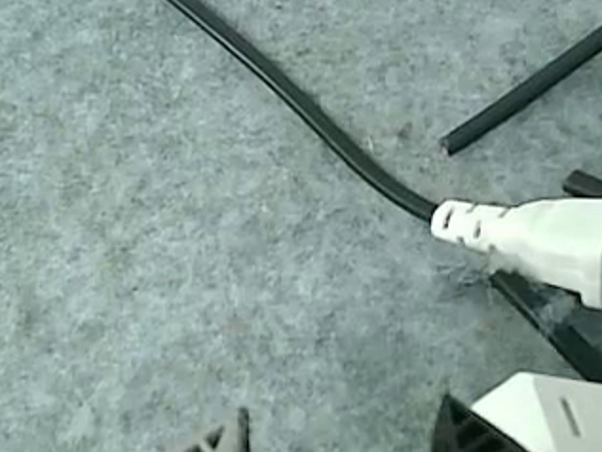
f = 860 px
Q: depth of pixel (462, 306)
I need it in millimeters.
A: Approximately 177 mm.
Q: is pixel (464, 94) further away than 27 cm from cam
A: No
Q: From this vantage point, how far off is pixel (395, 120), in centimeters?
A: Its depth is about 19.9 cm.
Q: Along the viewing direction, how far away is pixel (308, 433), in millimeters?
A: About 174 mm.
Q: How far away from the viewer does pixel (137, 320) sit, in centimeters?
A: Depth: 19.3 cm.
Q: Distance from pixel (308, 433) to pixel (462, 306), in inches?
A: roughly 1.6 in
